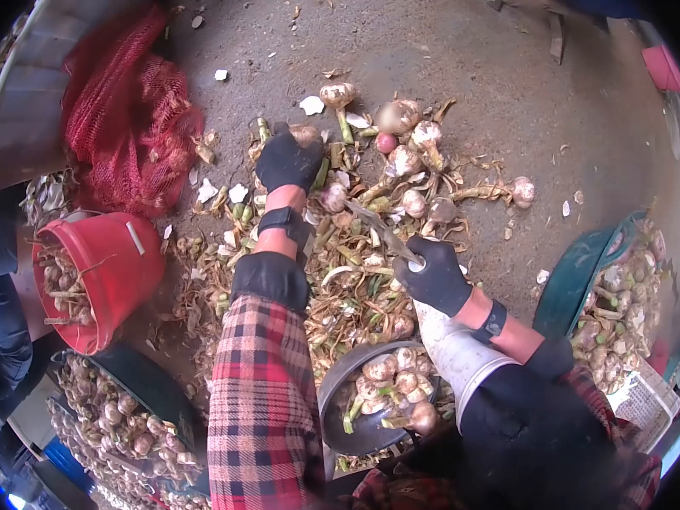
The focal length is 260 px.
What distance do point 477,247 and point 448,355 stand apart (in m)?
0.25

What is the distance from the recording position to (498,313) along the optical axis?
0.28 metres

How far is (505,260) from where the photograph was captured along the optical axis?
47.4 centimetres

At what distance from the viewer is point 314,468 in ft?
0.62

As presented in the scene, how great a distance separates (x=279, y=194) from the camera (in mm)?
310

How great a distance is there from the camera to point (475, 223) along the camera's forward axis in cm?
45.4

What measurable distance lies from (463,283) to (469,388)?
13.4cm

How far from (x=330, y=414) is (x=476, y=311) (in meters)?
0.37

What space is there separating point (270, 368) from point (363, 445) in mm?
406

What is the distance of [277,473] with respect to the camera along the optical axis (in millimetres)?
137

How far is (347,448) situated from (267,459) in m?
0.38

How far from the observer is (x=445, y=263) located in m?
0.29

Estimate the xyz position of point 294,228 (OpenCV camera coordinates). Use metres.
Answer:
(-0.053, -0.031, 0.299)

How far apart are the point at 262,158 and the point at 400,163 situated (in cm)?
20.6

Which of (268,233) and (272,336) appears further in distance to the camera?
(268,233)

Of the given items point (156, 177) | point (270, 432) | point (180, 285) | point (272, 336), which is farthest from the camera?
point (180, 285)

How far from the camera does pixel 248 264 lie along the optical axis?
0.829 feet

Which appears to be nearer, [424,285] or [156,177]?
[424,285]

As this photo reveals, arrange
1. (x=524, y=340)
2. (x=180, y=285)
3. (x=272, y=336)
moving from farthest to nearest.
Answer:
(x=180, y=285) → (x=524, y=340) → (x=272, y=336)

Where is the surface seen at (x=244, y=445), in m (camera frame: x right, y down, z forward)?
(-0.070, 0.140, 0.145)

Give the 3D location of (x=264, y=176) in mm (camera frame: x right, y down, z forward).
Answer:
(-101, -108, 335)

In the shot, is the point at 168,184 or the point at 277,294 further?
the point at 168,184

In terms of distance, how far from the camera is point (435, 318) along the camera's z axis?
0.41 metres
